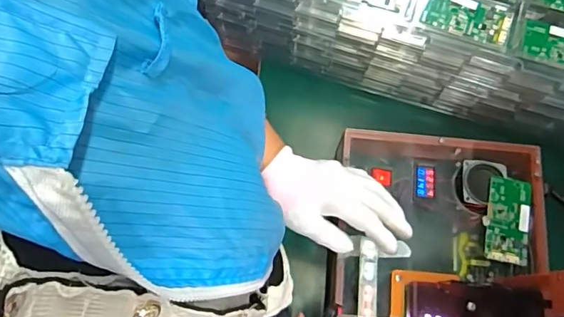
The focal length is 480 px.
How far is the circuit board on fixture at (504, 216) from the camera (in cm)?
53.8
